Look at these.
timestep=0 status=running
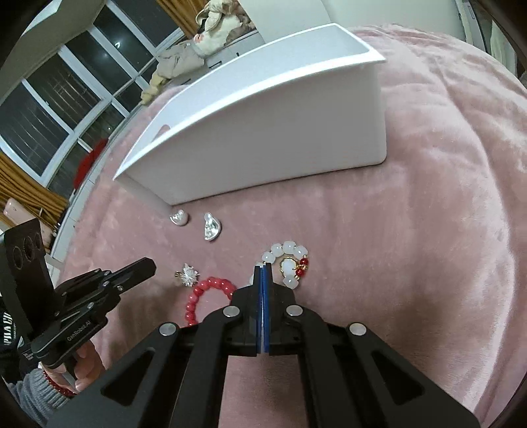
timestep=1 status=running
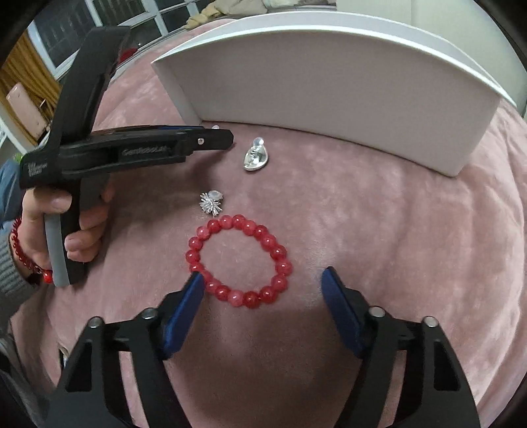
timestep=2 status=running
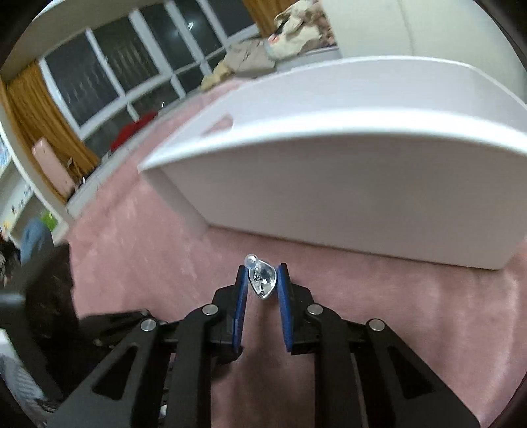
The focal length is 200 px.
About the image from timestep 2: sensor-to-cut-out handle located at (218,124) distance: 21.3 centimeters.
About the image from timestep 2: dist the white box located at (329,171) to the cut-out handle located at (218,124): 17.8 centimeters.
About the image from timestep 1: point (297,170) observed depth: 15.0 centimeters.
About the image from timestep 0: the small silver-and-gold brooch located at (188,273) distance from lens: 19.5 centimeters.
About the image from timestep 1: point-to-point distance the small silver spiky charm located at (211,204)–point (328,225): 8.6 centimeters.
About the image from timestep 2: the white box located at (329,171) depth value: 8.0 centimeters.
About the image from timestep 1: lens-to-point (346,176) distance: 13.7 centimeters.
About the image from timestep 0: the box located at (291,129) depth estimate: 13.3 centimeters.
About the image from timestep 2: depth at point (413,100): 13.8 centimeters.
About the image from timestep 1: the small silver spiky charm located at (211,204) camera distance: 15.0 centimeters.
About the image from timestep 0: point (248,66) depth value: 21.8 centimeters.
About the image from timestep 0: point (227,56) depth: 115.1 centimeters.
